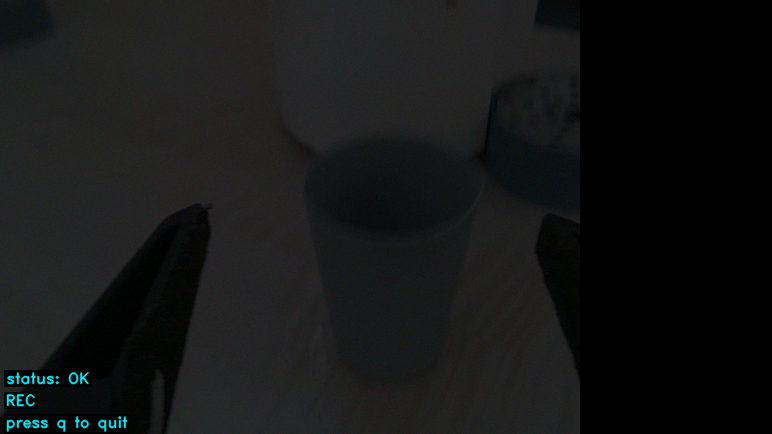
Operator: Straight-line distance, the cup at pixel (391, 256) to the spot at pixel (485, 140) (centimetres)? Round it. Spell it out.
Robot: twenty-five centimetres
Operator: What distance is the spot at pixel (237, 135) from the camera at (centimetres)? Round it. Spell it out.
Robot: fifty-five centimetres
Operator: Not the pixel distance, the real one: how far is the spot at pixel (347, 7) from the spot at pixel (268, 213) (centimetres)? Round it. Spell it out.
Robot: seventeen centimetres
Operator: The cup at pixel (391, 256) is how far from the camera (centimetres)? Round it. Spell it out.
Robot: twenty-two centimetres
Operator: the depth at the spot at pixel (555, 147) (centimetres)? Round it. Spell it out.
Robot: thirty-six centimetres
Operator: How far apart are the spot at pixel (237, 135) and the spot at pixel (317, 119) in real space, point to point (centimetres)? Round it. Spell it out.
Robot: fourteen centimetres
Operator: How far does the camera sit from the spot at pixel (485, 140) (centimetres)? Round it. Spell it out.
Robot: forty-two centimetres
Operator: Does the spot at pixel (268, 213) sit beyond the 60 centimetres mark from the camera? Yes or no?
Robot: no
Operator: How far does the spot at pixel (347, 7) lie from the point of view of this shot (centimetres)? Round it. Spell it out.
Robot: thirty-six centimetres
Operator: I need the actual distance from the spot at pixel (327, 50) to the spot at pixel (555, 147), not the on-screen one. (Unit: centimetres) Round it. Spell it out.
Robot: eighteen centimetres
